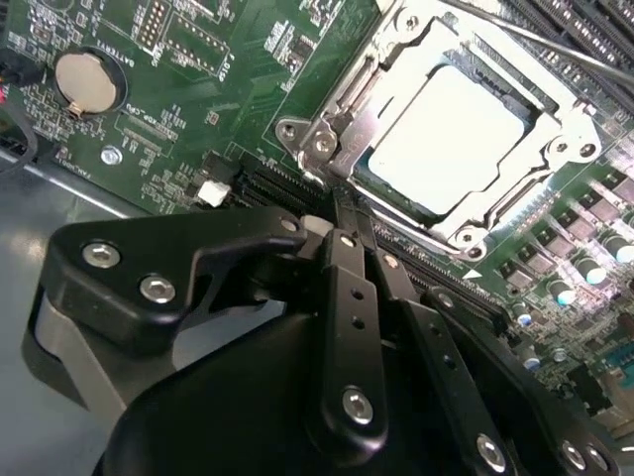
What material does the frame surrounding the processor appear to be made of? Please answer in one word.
Metal
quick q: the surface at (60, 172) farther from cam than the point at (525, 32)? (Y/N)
Y
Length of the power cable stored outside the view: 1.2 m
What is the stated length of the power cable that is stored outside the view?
1.2 m
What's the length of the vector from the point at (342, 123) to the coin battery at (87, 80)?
Roughly 87 mm
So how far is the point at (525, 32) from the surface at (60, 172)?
Roughly 173 mm
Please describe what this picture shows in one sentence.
The picture shows a black robotic gripper positioned over a green circuit board that has a processor socket, memory slots and a round coin battery.
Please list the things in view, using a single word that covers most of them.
Electronics
